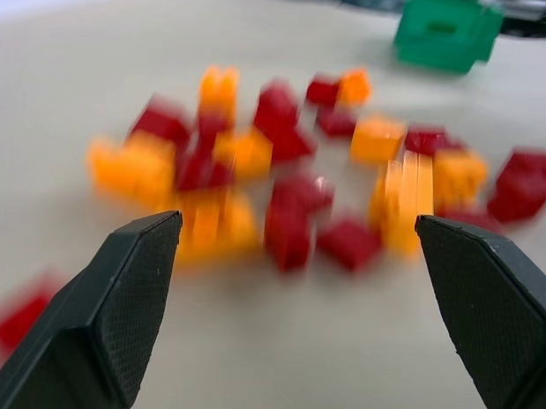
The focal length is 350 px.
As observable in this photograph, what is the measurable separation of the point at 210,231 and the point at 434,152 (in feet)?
0.595

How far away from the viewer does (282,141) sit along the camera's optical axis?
0.255 m

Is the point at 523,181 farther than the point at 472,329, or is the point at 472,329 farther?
the point at 523,181

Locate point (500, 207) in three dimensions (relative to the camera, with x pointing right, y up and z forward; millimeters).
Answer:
(153, -2, 230)

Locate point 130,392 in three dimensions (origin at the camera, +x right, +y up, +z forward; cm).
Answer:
(-2.8, -3.7, 6.8)

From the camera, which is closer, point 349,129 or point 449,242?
point 449,242

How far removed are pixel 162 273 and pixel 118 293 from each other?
0.077ft

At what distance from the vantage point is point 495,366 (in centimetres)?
6.7

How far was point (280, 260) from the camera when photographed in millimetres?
183

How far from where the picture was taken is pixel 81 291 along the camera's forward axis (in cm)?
6.1

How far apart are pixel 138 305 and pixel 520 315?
7.3cm

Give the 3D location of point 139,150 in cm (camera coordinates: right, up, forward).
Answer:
(-8.1, 3.3, 21.2)

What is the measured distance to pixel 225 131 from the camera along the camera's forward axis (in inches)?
10.39

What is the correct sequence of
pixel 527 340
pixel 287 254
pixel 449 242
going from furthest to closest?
pixel 287 254, pixel 449 242, pixel 527 340

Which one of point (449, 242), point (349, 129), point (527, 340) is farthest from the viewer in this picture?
point (349, 129)

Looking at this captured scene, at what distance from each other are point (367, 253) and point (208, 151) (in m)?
0.123

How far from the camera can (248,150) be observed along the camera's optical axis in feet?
0.784

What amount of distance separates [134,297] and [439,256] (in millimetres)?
74

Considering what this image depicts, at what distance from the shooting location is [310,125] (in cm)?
30.7

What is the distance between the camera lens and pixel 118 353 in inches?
2.49

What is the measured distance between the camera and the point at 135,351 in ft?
0.231

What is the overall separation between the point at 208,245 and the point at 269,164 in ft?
0.298

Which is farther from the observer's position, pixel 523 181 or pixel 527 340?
pixel 523 181
